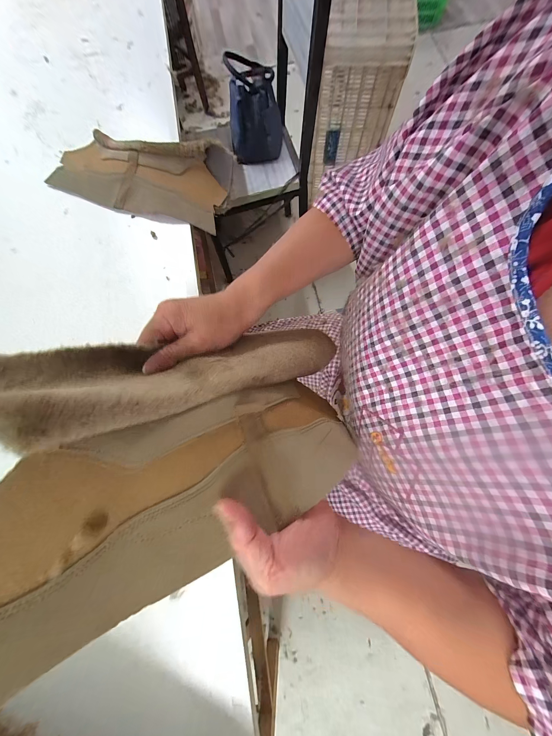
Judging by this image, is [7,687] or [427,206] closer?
[7,687]

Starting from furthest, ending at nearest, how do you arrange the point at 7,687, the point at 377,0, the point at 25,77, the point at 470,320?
the point at 377,0 → the point at 25,77 → the point at 470,320 → the point at 7,687

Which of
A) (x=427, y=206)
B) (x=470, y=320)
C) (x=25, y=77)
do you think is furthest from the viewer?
(x=25, y=77)

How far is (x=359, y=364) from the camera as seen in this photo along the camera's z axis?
0.245m

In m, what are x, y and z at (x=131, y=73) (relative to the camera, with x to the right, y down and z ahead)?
(-0.369, -0.750, 0.610)

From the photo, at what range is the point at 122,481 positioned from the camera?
0.157m

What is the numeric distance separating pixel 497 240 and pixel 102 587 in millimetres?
317

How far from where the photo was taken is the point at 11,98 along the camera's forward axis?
559 mm

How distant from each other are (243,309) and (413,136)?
20.2cm

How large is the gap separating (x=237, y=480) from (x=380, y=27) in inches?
54.95

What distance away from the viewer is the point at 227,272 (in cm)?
118.5

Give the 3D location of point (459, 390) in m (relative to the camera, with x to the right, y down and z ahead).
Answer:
(0.142, 0.017, 0.184)

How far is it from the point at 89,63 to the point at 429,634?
118.8 cm

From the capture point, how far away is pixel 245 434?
0.619 ft

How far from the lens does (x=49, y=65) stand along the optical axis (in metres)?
0.582

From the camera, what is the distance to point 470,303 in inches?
6.80

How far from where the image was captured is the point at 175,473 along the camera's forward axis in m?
0.167

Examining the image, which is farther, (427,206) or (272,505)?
(427,206)

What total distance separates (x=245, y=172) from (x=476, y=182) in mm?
939

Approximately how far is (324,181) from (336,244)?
0.078 meters

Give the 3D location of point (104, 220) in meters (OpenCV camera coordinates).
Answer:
(-0.312, -0.269, 0.435)

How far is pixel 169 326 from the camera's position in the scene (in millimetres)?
226

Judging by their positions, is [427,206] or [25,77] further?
[25,77]
